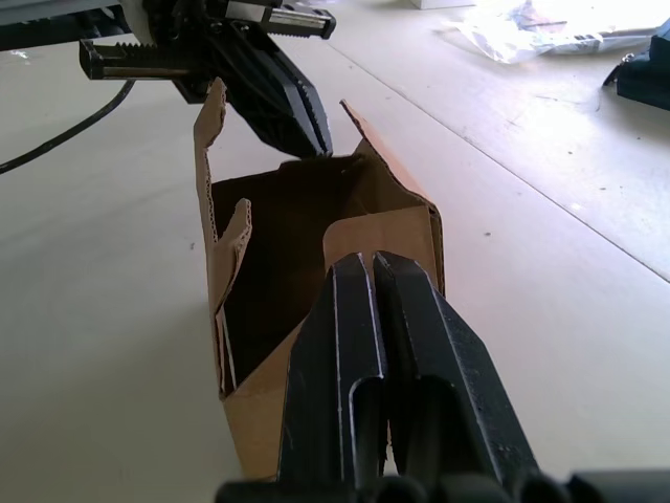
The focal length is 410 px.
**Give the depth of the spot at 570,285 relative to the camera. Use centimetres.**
22.0 cm.

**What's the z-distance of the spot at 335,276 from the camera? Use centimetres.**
7.9 cm.

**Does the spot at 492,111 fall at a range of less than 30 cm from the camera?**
No.

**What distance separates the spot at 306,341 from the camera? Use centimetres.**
6.6 cm.

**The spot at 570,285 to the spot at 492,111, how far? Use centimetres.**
20.6 cm.

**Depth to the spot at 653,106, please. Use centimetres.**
36.0 cm.

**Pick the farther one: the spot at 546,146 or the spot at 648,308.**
The spot at 546,146.

